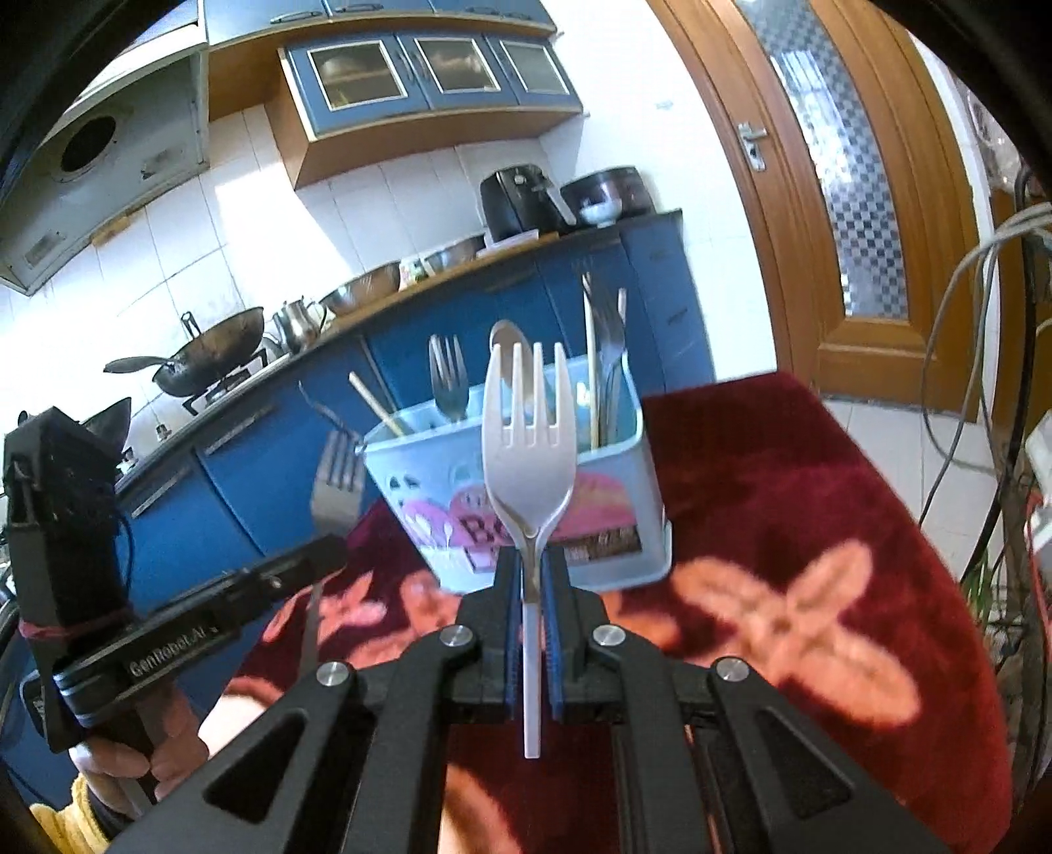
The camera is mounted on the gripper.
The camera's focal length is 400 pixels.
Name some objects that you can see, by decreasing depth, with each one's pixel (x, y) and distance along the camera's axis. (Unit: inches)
1. black rice cooker: [625, 184]; 45.4 in
2. metal bowl: [464, 251]; 42.6 in
3. black air fryer: [517, 200]; 42.1 in
4. metal kettle: [300, 329]; 36.9 in
5. metal bowl: [382, 282]; 32.3 in
6. gas stove: [195, 405]; 28.2 in
7. black wok: [211, 355]; 24.5 in
8. light blue plastic container: [615, 532]; 9.5 in

